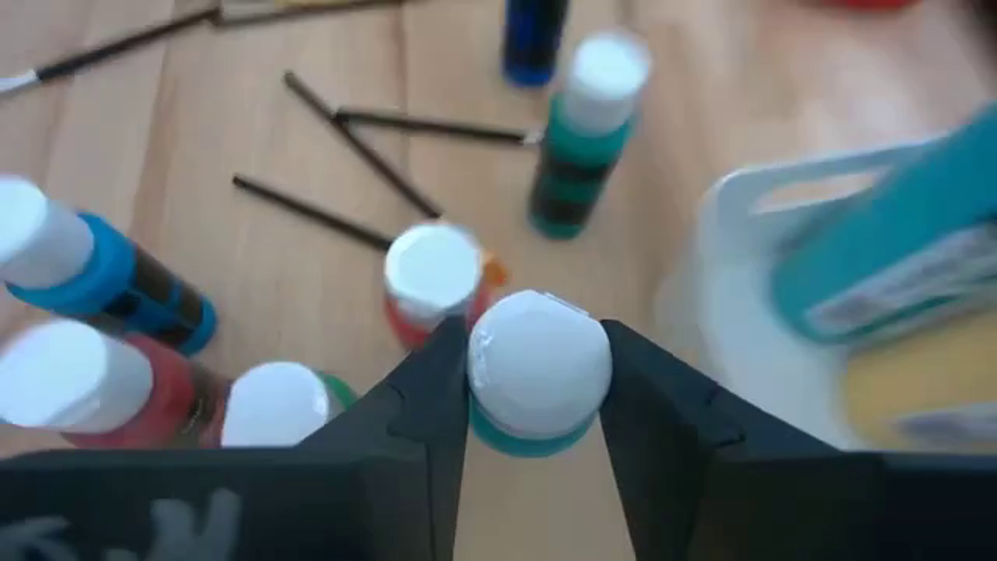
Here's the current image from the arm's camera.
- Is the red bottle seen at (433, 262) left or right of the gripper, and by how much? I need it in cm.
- 3 centimeters left.
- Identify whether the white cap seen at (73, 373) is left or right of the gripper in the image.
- I'd say left.
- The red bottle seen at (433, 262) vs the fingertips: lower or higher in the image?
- In the image, the red bottle seen at (433, 262) appears higher than the fingertips.
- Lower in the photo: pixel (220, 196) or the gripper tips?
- In the photo, the gripper tips appear lower than pixel (220, 196).
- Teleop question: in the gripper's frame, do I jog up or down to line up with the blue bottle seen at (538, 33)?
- It's up in the gripper's frame.
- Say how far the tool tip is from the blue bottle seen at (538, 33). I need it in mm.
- Roughly 210 millimeters.
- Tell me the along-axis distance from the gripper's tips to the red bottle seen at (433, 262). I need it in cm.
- Still 4 centimeters.
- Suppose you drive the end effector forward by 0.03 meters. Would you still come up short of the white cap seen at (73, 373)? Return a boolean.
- false
